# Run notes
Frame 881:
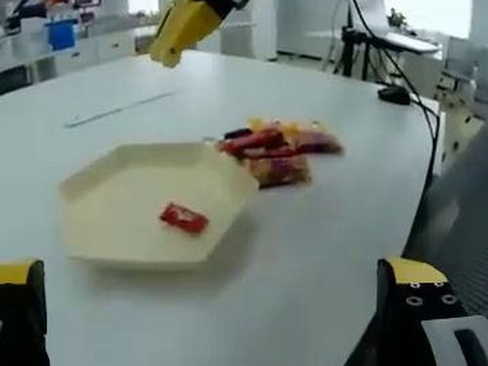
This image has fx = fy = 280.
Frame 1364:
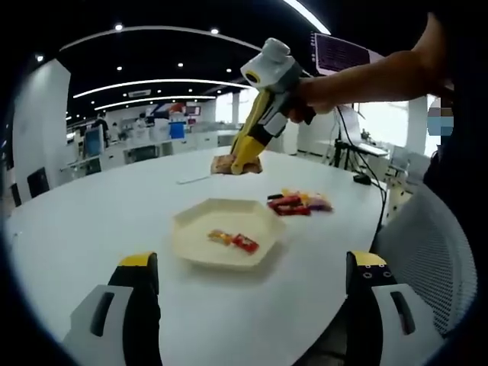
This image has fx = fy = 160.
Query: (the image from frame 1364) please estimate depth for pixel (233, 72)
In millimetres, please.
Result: 4397 mm
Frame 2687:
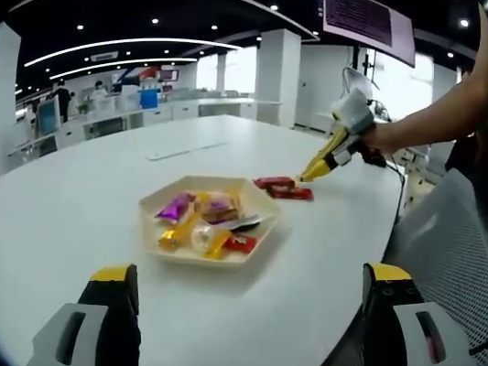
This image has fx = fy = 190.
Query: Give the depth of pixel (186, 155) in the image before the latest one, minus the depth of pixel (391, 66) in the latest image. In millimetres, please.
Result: -1597 mm
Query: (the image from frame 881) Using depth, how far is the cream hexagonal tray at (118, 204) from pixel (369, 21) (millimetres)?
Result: 1018 mm
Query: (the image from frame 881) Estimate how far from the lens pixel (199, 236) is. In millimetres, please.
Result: 268 mm
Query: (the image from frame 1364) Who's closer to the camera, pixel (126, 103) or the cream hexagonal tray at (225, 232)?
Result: the cream hexagonal tray at (225, 232)
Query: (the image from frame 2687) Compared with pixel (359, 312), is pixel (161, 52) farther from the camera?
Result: yep
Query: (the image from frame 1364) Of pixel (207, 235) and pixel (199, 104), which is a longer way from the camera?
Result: pixel (199, 104)
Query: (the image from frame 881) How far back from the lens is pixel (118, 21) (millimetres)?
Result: 3446 mm
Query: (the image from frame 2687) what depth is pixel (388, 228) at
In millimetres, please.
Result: 282 mm
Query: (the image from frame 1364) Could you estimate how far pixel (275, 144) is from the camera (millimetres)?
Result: 4207 mm
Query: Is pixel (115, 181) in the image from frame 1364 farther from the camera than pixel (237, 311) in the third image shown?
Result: yep
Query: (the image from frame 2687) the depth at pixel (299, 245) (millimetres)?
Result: 258 mm
